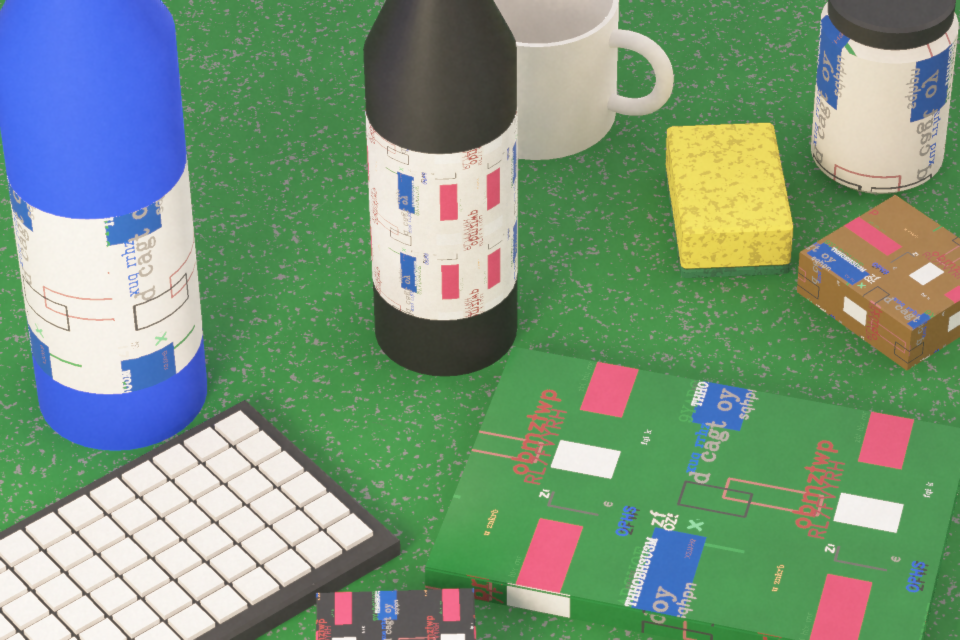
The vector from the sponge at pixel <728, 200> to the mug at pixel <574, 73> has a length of 12 centimetres.
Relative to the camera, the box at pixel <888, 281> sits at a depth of 168 centimetres.
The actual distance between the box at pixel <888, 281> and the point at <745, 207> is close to 9 centimetres.
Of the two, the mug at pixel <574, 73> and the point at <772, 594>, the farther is the mug at pixel <574, 73>.
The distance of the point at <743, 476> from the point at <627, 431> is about 7 centimetres.
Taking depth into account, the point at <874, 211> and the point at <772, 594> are 28 centimetres apart.
